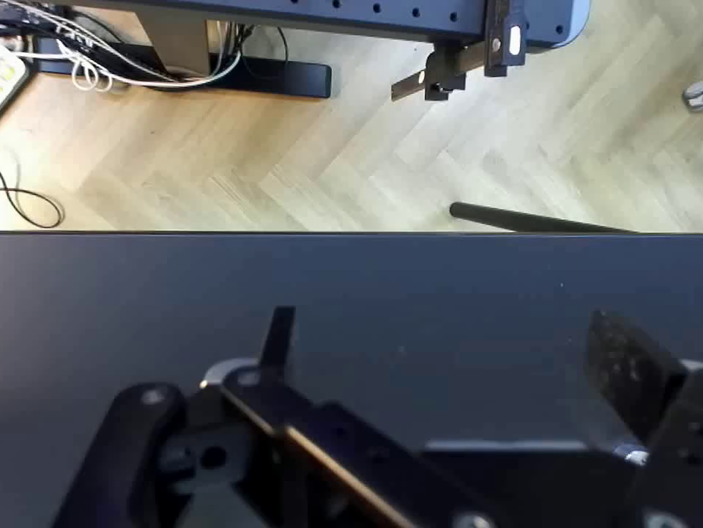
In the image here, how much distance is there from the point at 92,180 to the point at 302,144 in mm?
472

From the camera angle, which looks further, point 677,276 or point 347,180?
point 347,180

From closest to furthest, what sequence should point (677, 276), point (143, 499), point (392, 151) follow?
point (143, 499), point (677, 276), point (392, 151)

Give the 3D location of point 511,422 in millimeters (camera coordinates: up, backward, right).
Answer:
(-180, -612, 182)

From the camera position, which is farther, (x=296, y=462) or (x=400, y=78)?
(x=400, y=78)

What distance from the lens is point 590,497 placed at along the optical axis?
3.36 inches

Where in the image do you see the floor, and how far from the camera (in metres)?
(343,169), 1.299 metres

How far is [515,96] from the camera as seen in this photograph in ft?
4.466

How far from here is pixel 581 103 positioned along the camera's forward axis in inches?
55.25

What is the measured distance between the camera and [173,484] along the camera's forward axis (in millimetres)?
98

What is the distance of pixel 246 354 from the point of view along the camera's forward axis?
52.7cm

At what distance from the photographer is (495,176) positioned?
1.389m

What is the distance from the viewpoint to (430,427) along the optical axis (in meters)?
0.588

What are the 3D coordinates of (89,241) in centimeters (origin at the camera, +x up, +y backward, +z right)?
(2.0, -47.4, -23.2)

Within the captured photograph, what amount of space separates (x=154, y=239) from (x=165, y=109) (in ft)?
2.623

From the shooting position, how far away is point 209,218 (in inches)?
49.18

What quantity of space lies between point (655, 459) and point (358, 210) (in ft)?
4.106

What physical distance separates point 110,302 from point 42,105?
0.852m
